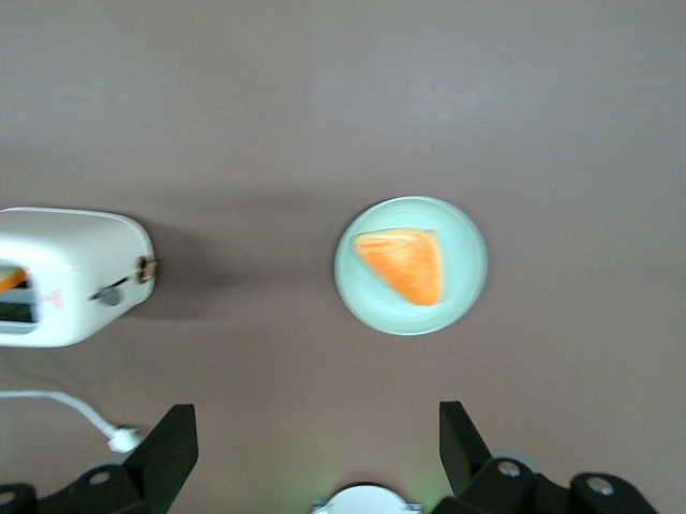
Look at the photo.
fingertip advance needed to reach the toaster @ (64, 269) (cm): 28.4
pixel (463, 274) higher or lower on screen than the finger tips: higher
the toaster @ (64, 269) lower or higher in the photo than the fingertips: higher
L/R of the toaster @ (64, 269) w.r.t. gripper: left
